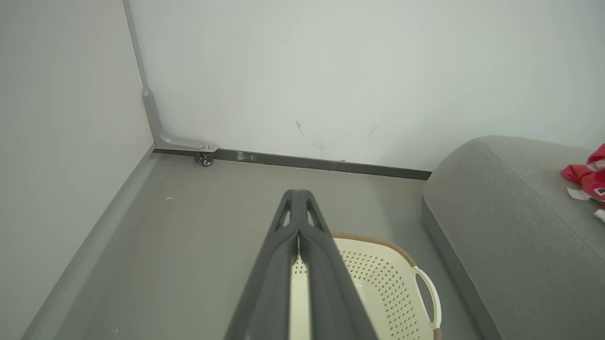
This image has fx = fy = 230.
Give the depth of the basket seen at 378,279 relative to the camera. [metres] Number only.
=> 0.584
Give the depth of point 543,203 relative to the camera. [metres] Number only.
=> 0.437
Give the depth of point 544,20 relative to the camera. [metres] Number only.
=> 0.625
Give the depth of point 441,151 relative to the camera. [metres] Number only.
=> 0.951
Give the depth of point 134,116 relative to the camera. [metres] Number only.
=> 0.710
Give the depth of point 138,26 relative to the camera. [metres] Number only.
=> 0.652
